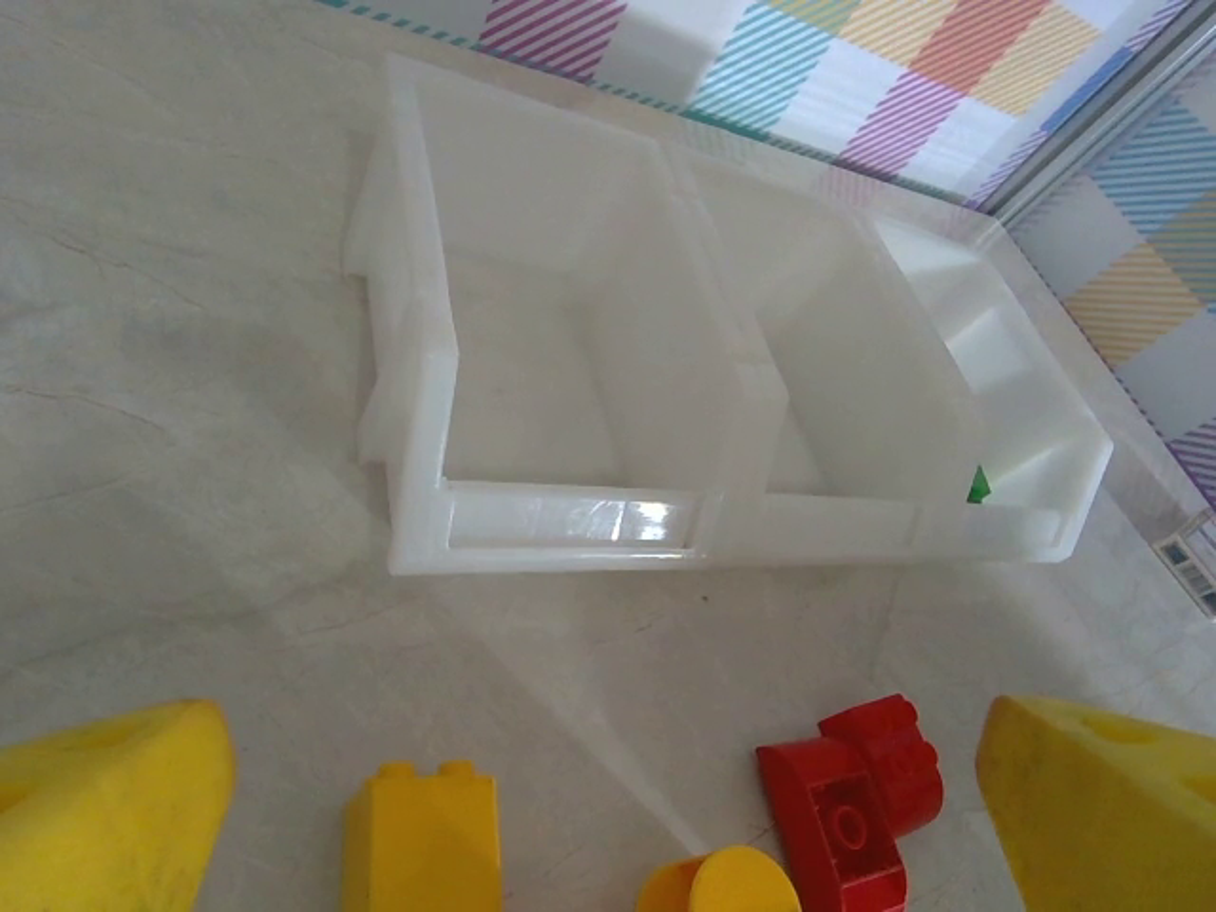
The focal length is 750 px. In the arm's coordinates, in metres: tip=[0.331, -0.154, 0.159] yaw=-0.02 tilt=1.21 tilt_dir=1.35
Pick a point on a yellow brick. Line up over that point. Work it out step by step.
Yellow brick: at (422, 836)
Spot straight below the gripper: (375, 892)
Error right in the picture ≈ 0.010 m
Error up in the picture ≈ 0.013 m
Picture right, in the arm's axes = (cos(yaw), sin(yaw)) = (cos(-0.02), sin(-0.02)) = (1.000, -0.020)
Picture up, in the arm's axes = (-sin(yaw), cos(yaw)) = (0.020, 1.000)
Move = error right · picture right + error up · picture up = 0.010 · (1.000, -0.020) + 0.013 · (0.020, 1.000) = (0.010, 0.013) m
Target = tip + move = (0.331, -0.154) + (0.010, 0.013) = (0.341, -0.141) m
Length of the move = √(0.010² + 0.013²) = 0.016 m
Lined up to begin with (within 0.02 m)? 0.016 < 0.02, so yes
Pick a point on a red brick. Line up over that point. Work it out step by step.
Red brick: at (857, 789)
Spot straight below the gripper: (375, 892)
Error right in the picture ≈ 0.163 m
Error up in the picture ≈ 0.046 m
Picture right, in the arm's axes = (cos(yaw), sin(yaw)) = (cos(-0.02), sin(-0.02)) = (1.000, -0.020)
Picture up, in the arm's axes = (-sin(yaw), cos(yaw)) = (0.020, 1.000)
Move = error right · picture right + error up · picture up = 0.163 · (1.000, -0.020) + 0.046 · (0.020, 1.000) = (0.164, 0.043) m
Target = tip + move = (0.331, -0.154) + (0.164, 0.043) = (0.495, -0.111) m
Length of the move = √(0.164² + 0.043²) = 0.170 m
Lined up to begin with (within 0.02 m)? 0.170 ≥ 0.02, so no
